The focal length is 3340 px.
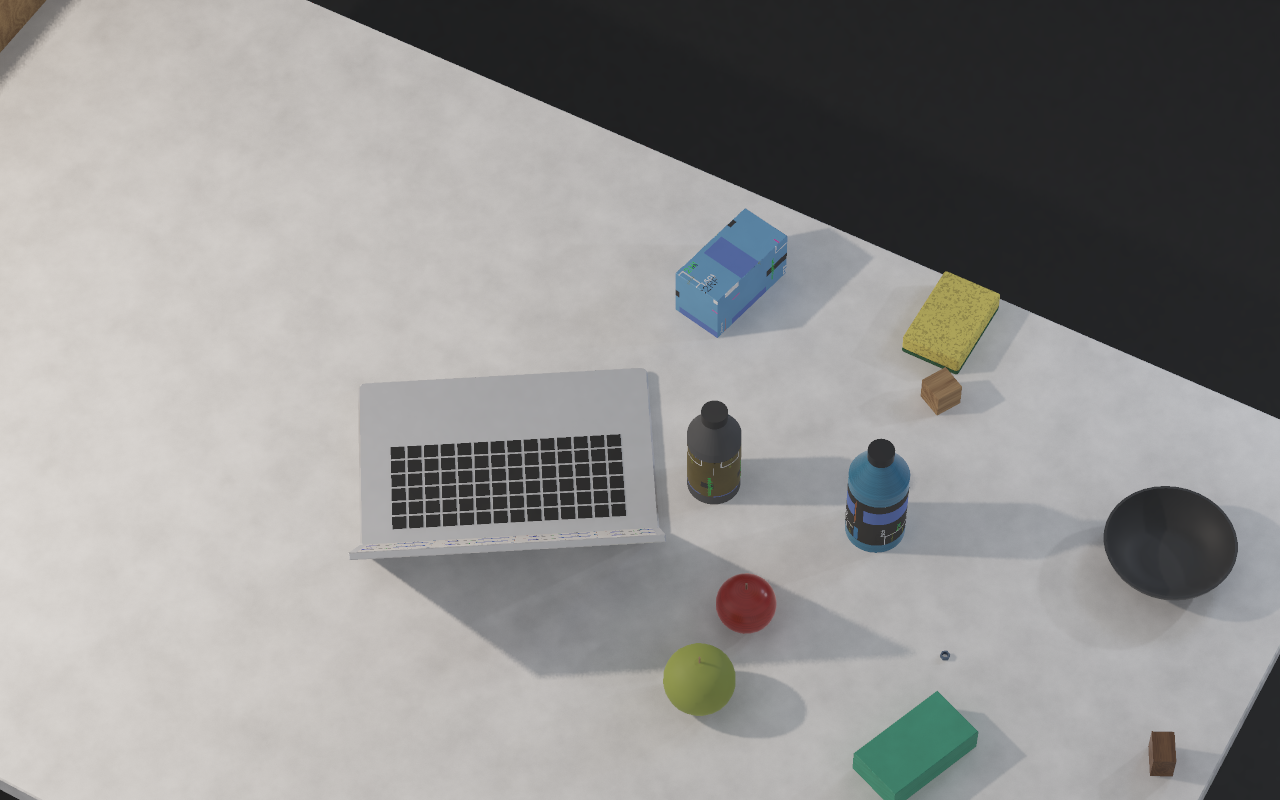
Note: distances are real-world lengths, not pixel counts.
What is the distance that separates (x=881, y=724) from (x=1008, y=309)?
58.3 centimetres

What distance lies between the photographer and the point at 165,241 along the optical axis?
157.47 inches

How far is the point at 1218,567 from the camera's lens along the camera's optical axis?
12.138 feet

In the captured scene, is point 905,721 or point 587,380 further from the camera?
point 587,380

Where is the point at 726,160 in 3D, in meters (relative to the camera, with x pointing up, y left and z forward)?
(0.350, -0.126, 4.870)

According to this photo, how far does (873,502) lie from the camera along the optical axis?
3.653 m

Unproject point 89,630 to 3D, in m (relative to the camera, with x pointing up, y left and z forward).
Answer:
(-0.255, 0.609, 3.689)

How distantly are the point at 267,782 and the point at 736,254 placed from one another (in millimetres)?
833

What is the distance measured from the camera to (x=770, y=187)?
4840 millimetres

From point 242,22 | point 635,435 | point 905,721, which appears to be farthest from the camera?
point 242,22

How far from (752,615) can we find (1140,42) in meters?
1.681

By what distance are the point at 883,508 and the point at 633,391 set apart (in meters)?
0.358

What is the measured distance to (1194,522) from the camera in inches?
147.16

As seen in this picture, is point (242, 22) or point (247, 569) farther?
point (242, 22)

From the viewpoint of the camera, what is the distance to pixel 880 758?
354.7 cm

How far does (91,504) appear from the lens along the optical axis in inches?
149.01

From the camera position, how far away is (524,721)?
11.866ft
